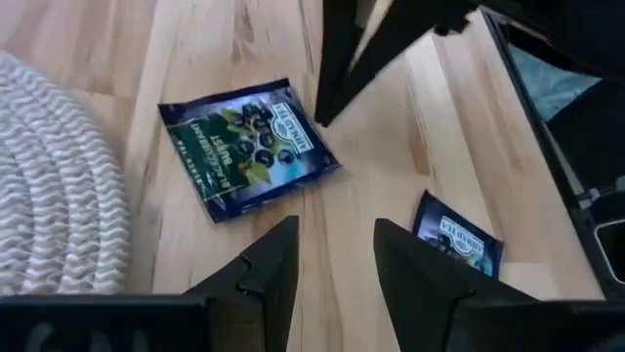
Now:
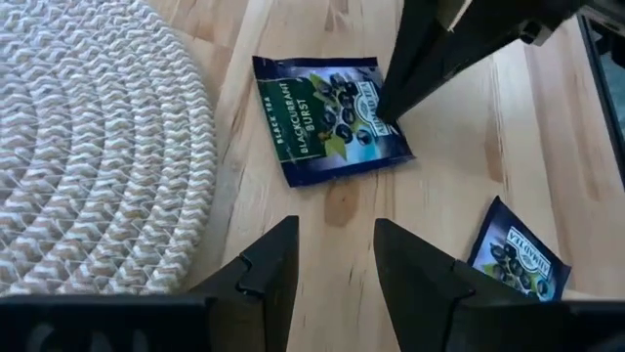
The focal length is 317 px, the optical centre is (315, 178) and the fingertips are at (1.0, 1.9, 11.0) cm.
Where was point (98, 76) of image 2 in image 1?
out of view
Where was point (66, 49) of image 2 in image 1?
out of view
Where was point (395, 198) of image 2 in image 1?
[324, 212]
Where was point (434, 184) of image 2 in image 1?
[362, 190]
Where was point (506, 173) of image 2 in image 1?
[432, 166]
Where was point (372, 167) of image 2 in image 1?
[298, 186]
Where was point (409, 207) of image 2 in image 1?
[340, 218]
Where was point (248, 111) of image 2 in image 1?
[160, 160]
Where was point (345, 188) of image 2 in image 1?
[271, 213]
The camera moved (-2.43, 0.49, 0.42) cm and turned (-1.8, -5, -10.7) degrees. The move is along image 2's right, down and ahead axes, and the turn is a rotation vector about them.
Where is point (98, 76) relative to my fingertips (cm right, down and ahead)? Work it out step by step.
Match in image 1: out of view, so can't triangulate
Estimated depth ≈ 11.9 cm
Right of the camera ≈ -8.3 cm
Down from the camera ≈ -3.9 cm
From the fingertips = (right, down, depth) - fingertips = (-8.3, -3.9, 11.9) - (1.0, 1.9, 11.0) = (-9.3, -5.8, 0.9) cm
Between the fingers? no
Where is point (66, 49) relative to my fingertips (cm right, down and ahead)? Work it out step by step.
Match in image 1: out of view, so can't triangulate
Estimated depth ≈ 11.8 cm
Right of the camera ≈ -9.4 cm
Down from the camera ≈ -4.9 cm
From the fingertips = (right, down, depth) - fingertips = (-9.4, -4.9, 11.8) - (1.0, 1.9, 11.0) = (-10.4, -6.8, 0.8) cm
Between the fingers? no
